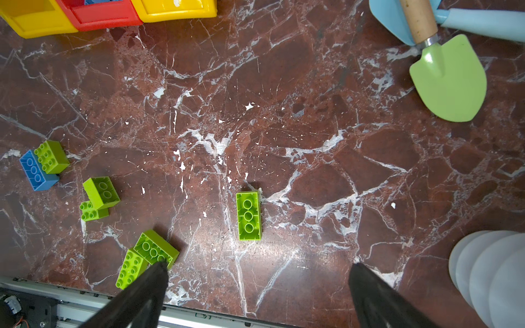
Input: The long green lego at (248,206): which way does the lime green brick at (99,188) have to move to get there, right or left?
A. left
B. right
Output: B.
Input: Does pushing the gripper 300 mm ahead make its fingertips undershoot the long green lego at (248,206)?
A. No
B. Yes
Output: A.
